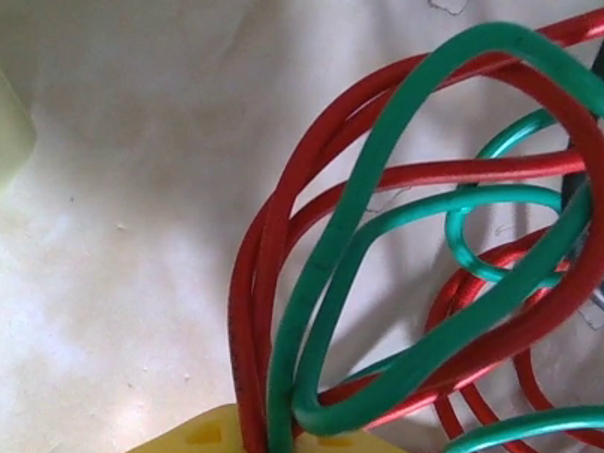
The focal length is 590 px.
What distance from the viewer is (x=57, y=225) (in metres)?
0.113

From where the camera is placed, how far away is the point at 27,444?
0.105 meters

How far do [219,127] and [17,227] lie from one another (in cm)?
4.5

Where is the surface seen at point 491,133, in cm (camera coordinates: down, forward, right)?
(-2.1, 13.4, 4.2)

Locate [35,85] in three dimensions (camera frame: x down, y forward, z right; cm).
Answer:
(-2.9, 11.7, -5.5)

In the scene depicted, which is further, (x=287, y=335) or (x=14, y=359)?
(x=14, y=359)

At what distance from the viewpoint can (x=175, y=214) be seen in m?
0.118

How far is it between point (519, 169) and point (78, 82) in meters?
0.087

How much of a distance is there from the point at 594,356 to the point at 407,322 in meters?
0.042

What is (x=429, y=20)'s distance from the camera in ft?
0.448

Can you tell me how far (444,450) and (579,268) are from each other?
2.37 inches

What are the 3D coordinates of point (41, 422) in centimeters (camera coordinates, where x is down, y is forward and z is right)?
(3.7, 10.6, -4.9)

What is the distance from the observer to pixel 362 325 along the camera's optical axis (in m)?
0.121

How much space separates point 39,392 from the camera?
10.7 cm

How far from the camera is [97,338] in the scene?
11.1cm

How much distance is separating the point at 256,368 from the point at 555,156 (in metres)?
0.049

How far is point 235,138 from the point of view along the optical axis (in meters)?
0.123

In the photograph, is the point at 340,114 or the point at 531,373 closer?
the point at 340,114

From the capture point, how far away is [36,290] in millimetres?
110

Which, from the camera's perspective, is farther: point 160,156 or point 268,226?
point 160,156

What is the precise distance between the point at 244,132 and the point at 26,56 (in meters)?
0.048
